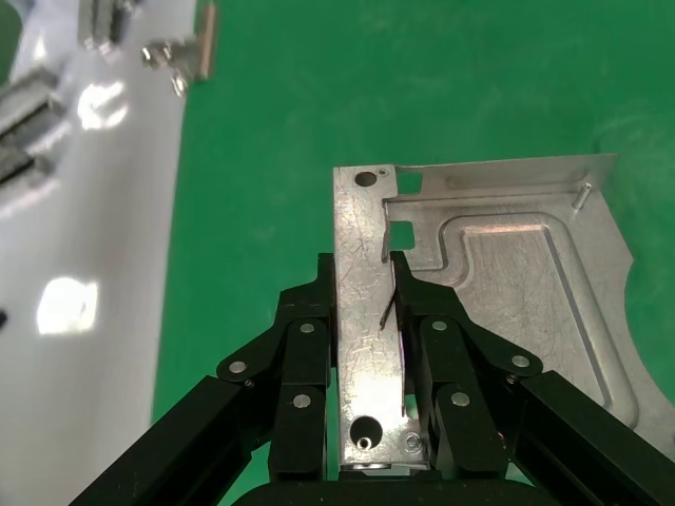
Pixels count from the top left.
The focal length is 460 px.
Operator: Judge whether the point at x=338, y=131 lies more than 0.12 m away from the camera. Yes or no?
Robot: Yes.
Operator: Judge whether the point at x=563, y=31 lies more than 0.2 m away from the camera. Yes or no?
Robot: Yes.
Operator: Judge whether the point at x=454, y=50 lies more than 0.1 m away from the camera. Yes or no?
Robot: Yes.
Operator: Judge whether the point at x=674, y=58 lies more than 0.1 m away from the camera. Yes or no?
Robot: Yes.
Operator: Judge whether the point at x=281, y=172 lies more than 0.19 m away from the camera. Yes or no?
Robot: Yes.
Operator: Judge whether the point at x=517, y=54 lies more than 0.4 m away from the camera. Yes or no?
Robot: No.
